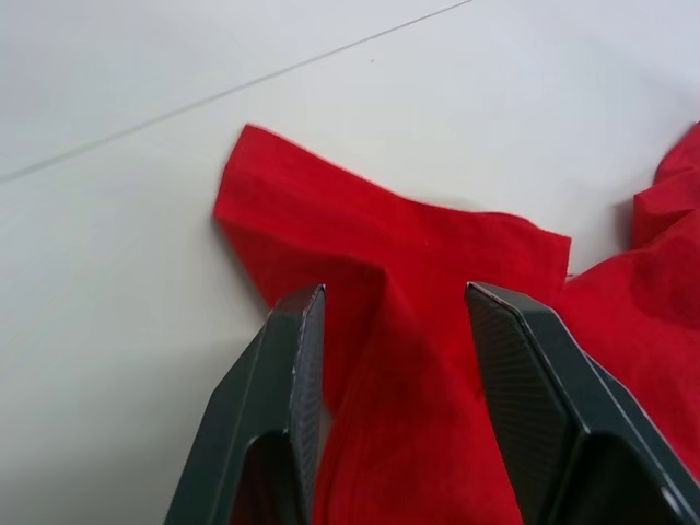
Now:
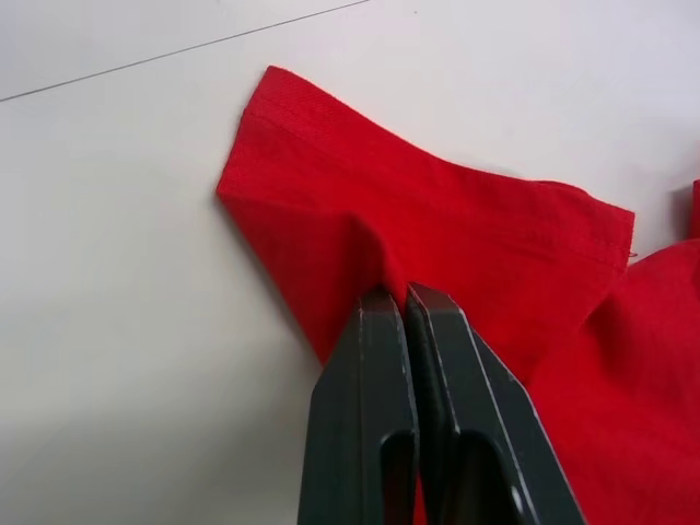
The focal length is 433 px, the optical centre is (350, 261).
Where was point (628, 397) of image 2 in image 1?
hidden
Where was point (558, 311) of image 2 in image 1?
hidden
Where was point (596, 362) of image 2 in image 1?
hidden
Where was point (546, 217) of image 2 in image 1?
[494, 243]
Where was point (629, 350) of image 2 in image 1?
hidden
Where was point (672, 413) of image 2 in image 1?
hidden
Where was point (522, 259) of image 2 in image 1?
hidden
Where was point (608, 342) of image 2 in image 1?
hidden
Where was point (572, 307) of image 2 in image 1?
hidden
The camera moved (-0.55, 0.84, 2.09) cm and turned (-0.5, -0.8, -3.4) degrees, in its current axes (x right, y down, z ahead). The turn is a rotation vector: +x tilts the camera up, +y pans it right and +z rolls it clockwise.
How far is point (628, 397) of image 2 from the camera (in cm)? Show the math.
Same point in image 1: hidden, so can't triangulate
Depth by eye ≈ 11.5 cm
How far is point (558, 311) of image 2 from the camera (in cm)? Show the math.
Same point in image 1: hidden, so can't triangulate
Depth by eye ≈ 11.3 cm
